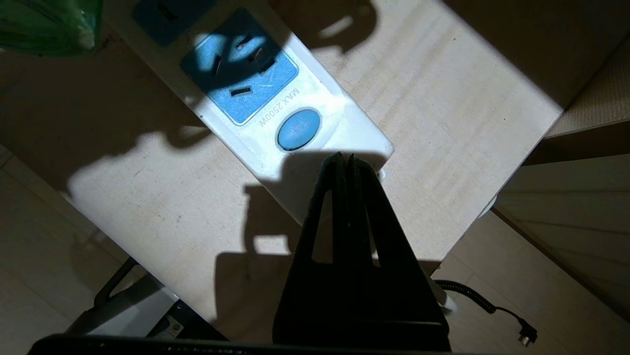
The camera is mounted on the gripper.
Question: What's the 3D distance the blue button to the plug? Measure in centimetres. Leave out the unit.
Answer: 116.5

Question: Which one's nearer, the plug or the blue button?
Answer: blue button

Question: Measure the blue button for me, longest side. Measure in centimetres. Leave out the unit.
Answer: 2.2

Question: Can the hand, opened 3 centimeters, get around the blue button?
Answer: Yes

